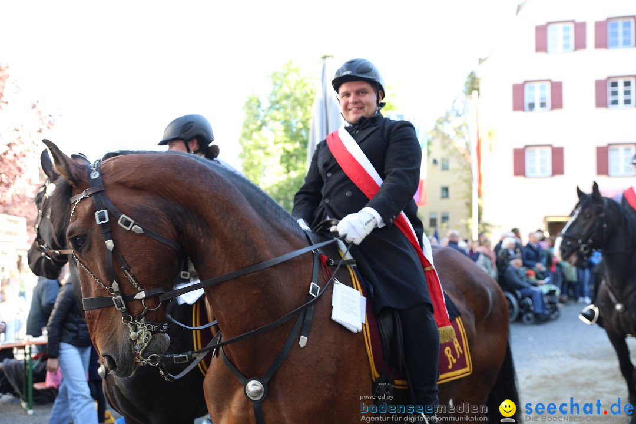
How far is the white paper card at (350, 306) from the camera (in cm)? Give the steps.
Opposite edges: (336, 280), (359, 331)
Actual size ≈ 29.2 cm
Size in the image = sqrt((359 - 336)^2 + (331 - 280)^2) = 56 px
Focal length ≈ 570 px
Depth = focal length * actual size / size in the image = 570 * 29.2 / 56 = 297.2 cm
